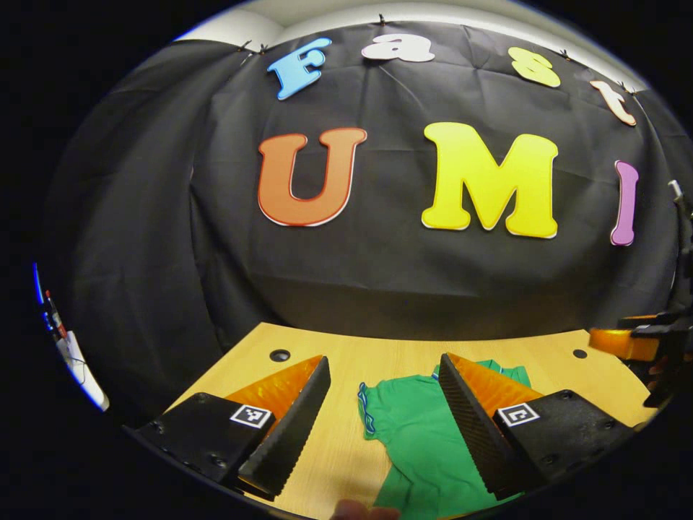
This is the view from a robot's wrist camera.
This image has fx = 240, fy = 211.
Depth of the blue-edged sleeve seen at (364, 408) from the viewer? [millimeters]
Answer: approximately 330 millimeters
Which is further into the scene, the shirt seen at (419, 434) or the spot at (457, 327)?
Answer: the spot at (457, 327)
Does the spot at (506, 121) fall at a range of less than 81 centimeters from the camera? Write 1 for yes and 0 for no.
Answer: 1
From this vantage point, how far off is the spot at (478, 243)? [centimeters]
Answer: approximately 44.1 centimeters
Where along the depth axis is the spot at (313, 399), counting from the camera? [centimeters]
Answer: approximately 10.6 centimeters
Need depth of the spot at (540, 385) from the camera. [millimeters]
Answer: approximately 286 millimeters
